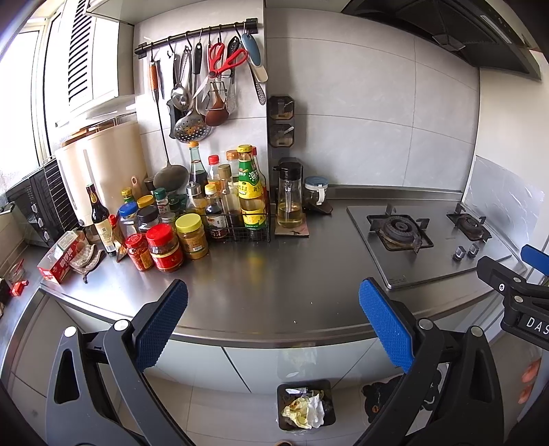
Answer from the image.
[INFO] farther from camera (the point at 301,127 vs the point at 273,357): The point at 301,127.
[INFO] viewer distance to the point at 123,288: 44 cm.
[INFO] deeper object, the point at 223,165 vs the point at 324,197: The point at 324,197.
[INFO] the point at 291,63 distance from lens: 58 cm.
